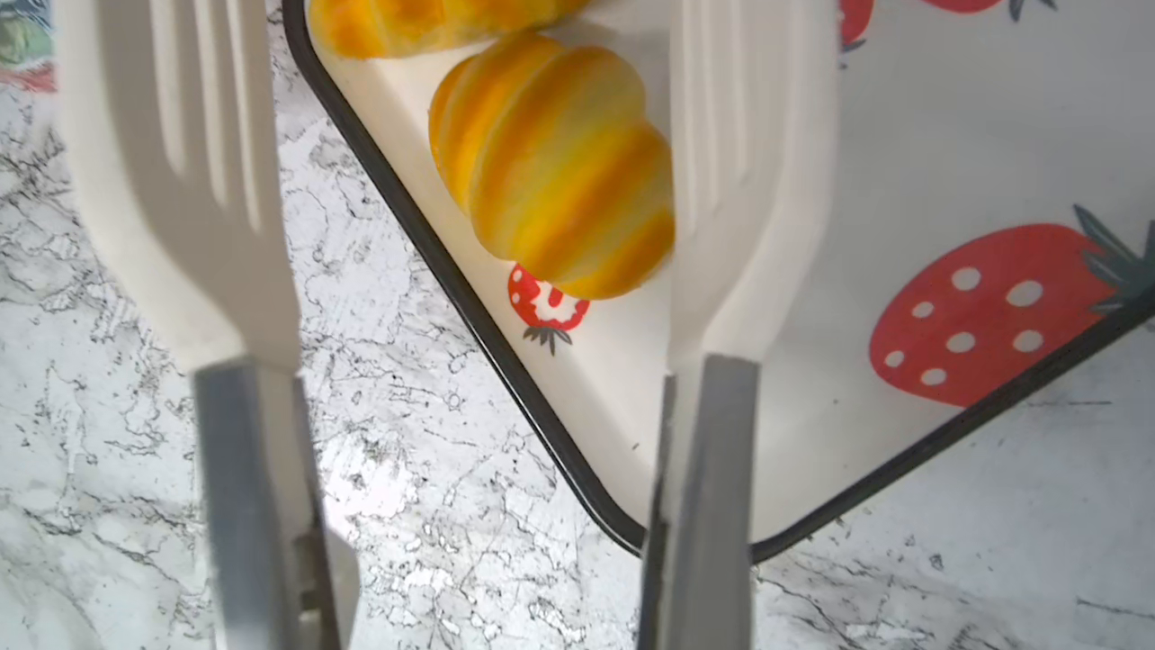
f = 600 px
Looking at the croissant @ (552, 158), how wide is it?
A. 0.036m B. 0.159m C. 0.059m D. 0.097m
C
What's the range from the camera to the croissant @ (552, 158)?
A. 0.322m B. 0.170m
B
